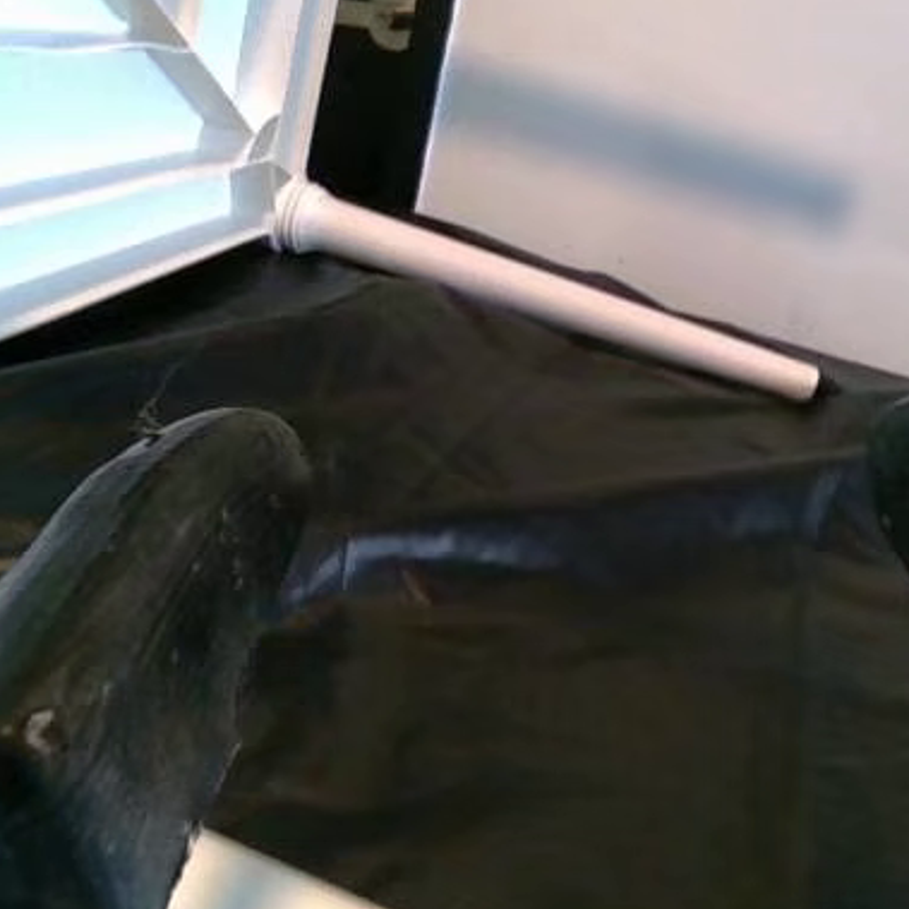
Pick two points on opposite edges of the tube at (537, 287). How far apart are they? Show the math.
Real size ≈ 33.7 cm
Edges: (275, 210), (816, 369)
Size in pixels = √((816 - 275)² + (369 - 210)²) = 564 px
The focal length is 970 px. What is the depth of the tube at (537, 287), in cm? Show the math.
Depth = focal length · real size / size in pixels = 970 · 33.7 / 564 = 58.0 cm
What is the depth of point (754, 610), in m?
0.35
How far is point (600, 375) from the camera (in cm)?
54.2
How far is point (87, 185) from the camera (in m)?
0.44
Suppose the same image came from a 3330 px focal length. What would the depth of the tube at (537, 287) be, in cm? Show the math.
Depth = focal length · real size / size in pixels = 3330 · 33.7 / 564 = 199.0 cm
